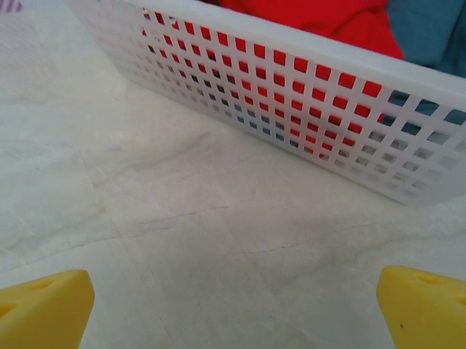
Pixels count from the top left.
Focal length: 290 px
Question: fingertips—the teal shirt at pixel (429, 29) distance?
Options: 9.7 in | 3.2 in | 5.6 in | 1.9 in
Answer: 9.7 in

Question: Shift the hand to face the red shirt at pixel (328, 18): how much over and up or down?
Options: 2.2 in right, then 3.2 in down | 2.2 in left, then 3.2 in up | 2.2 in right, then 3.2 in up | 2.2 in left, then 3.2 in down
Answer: 2.2 in right, then 3.2 in up

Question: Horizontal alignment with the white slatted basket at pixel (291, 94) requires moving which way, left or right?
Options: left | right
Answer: right

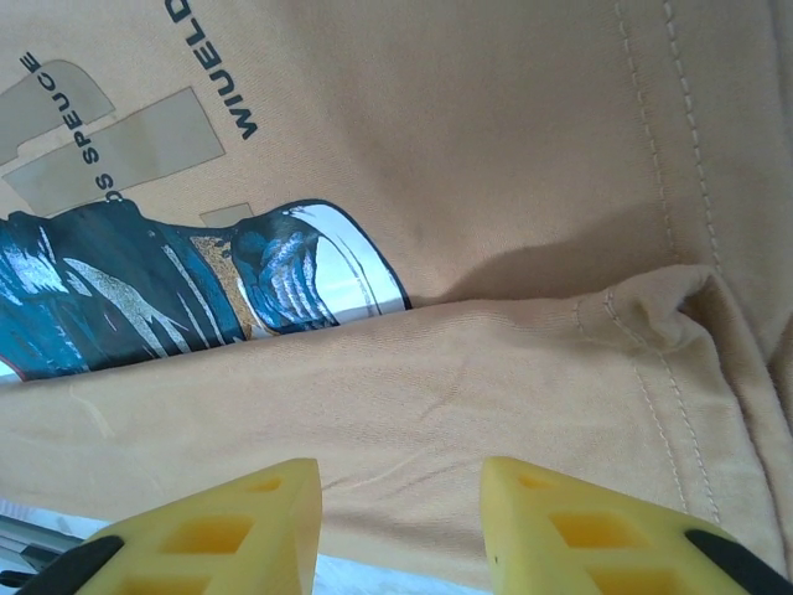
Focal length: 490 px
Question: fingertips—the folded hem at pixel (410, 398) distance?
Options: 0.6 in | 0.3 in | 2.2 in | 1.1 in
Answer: 2.2 in

